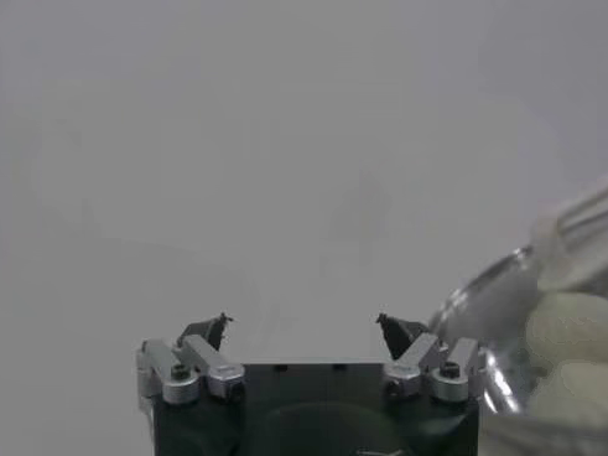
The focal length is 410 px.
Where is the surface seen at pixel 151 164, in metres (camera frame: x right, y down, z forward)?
(-0.182, -0.076, 0.474)

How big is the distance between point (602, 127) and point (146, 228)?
64.0cm

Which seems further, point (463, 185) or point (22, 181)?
point (463, 185)

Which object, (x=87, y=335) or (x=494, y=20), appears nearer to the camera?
(x=87, y=335)

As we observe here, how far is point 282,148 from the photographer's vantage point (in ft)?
1.67

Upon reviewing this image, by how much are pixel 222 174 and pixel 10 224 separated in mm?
248

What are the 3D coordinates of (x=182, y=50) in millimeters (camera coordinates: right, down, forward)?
(-147, -214, 482)

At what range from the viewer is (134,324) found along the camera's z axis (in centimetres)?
47.2

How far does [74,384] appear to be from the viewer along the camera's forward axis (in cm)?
46.0

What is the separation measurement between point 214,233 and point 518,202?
1.363 feet

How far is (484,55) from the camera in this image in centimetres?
56.4

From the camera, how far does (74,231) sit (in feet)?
1.50

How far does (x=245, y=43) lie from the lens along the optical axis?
49.8 cm

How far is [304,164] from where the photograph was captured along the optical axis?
20.24 inches

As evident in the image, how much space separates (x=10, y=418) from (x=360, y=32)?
0.63 meters

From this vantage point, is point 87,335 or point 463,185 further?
point 463,185

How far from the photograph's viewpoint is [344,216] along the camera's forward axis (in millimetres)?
526

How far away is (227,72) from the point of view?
1.618 feet

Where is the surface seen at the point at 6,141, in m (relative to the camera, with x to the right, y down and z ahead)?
(-0.338, -0.098, 0.440)

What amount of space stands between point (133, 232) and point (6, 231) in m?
0.14

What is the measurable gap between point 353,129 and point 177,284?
0.963 ft
